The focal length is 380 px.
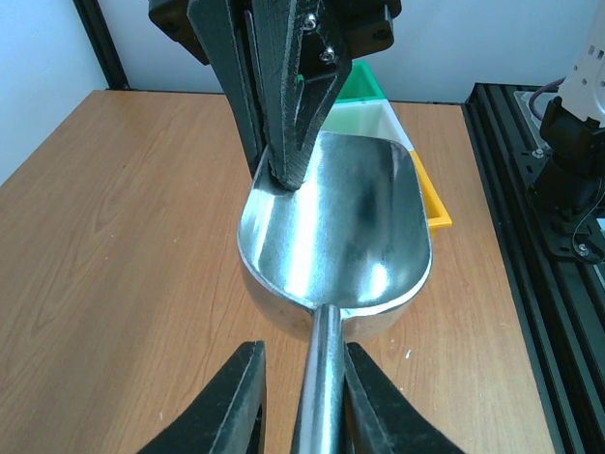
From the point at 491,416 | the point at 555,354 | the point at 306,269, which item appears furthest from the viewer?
the point at 555,354

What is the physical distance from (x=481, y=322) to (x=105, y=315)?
402mm

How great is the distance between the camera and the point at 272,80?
0.138m

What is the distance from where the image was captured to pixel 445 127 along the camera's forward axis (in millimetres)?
631

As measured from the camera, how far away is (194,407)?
0.207 ft

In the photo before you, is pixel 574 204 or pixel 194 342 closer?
pixel 194 342

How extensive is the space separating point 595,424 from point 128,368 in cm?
42.9

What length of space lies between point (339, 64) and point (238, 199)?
0.368 metres

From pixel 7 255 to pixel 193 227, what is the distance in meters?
0.235

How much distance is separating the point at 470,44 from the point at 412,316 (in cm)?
53.4

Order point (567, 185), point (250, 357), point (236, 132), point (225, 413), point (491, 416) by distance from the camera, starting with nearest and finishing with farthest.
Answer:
point (225, 413)
point (250, 357)
point (491, 416)
point (567, 185)
point (236, 132)

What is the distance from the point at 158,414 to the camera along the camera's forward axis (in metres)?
0.337

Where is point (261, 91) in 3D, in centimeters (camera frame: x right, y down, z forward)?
(-1.6, -5.1, 14.3)

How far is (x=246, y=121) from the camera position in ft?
0.479

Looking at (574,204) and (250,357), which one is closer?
(250,357)

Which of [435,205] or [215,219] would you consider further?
[215,219]

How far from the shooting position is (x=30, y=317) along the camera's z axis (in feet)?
1.336

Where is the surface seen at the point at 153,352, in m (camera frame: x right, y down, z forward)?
(-0.151, 0.127, 0.378)

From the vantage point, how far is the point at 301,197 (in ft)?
0.534

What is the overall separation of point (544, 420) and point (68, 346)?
46.0 cm

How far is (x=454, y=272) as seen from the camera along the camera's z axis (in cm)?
43.4

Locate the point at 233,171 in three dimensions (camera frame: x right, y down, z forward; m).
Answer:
(-0.103, -0.083, 0.566)

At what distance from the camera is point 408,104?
682 millimetres
